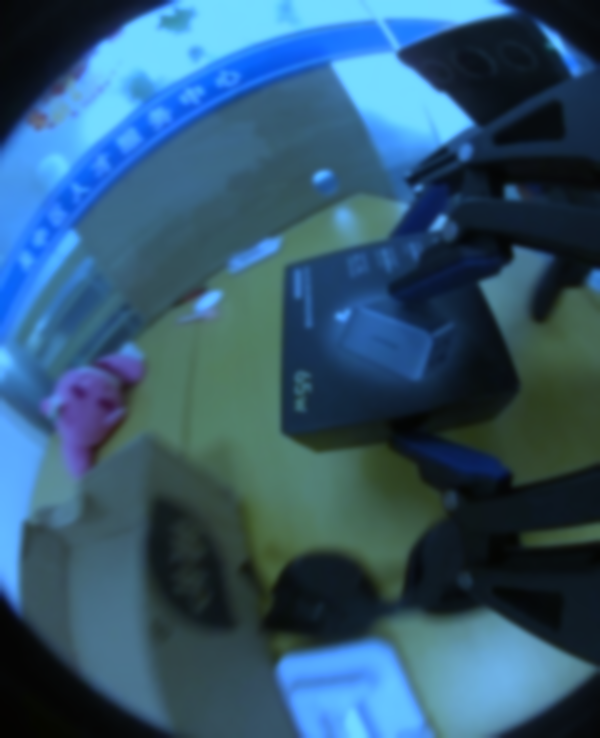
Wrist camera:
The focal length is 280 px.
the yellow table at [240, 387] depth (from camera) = 268 mm
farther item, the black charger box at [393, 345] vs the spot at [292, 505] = The spot at [292, 505]
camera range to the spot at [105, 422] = 325 mm
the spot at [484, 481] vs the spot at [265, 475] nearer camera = The spot at [484, 481]
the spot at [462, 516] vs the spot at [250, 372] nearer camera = The spot at [462, 516]
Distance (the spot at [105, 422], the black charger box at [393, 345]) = 415 mm
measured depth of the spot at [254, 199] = 520 mm
